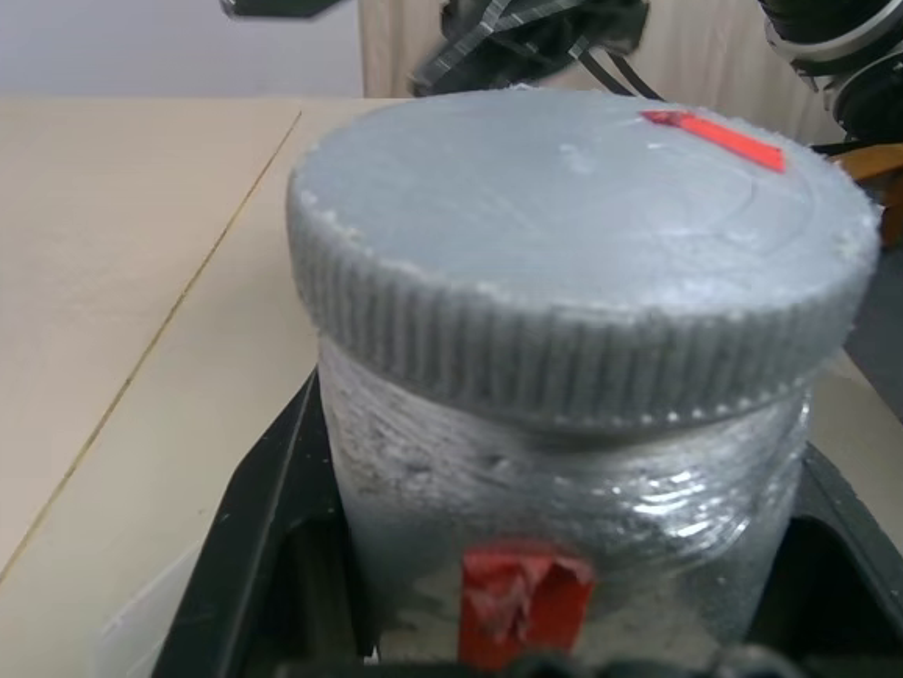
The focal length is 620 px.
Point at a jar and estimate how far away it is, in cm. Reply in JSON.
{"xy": [542, 317], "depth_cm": 4.8}
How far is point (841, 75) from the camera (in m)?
0.284
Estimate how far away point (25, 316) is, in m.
0.362
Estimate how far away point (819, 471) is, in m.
0.067
